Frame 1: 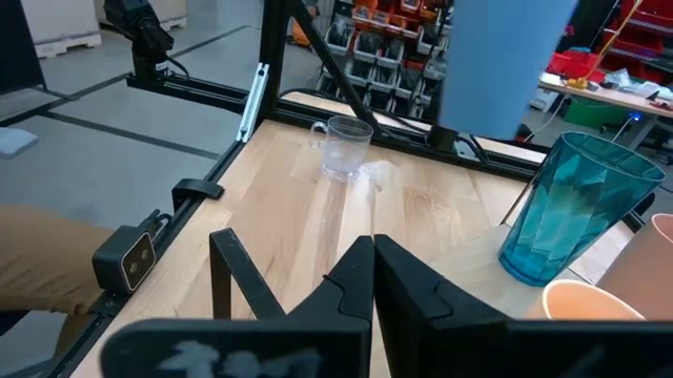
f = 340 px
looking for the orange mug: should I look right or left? right
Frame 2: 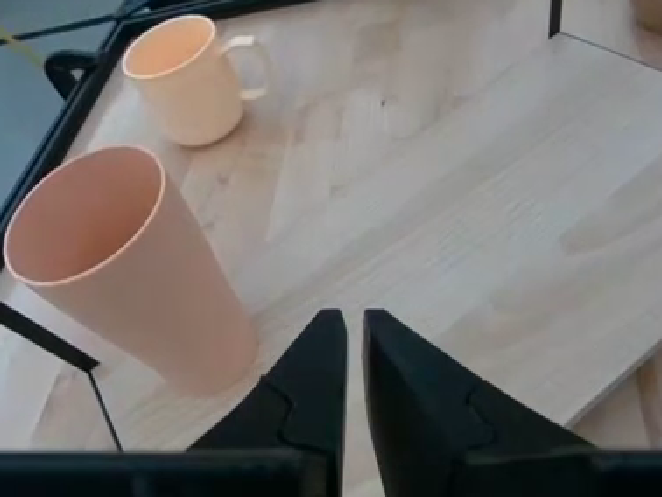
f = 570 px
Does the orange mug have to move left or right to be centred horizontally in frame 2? right
